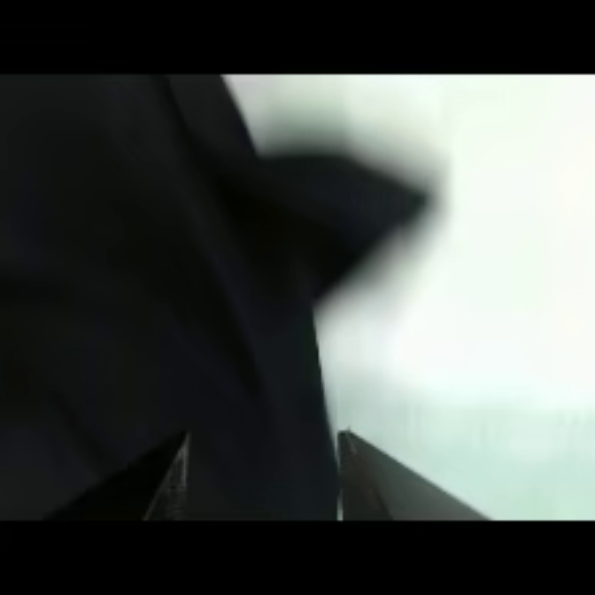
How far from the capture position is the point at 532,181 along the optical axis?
0.244m

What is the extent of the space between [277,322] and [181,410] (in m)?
0.070

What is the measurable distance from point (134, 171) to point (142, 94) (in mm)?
35

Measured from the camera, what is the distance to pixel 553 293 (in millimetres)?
253

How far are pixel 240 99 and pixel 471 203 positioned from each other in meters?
0.116

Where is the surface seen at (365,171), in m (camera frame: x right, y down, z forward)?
(0.048, -0.071, 0.271)

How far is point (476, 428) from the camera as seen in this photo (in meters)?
0.285

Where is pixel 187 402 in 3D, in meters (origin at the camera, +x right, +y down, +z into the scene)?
(-0.037, 0.037, 0.315)

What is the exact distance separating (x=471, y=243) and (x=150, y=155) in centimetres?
15.3

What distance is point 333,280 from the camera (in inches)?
11.58

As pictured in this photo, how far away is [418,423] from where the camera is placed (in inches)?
11.78

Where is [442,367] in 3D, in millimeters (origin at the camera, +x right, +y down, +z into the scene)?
(86, 17, 285)

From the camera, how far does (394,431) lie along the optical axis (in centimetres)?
30.6

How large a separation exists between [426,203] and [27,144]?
0.641ft

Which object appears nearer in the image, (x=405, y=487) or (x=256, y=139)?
(x=405, y=487)

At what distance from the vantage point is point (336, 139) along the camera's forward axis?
0.274 meters

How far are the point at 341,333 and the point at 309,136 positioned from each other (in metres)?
0.095

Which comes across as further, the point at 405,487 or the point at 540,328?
the point at 540,328

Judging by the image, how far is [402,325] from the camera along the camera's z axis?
288mm

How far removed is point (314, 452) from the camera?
30.9 cm
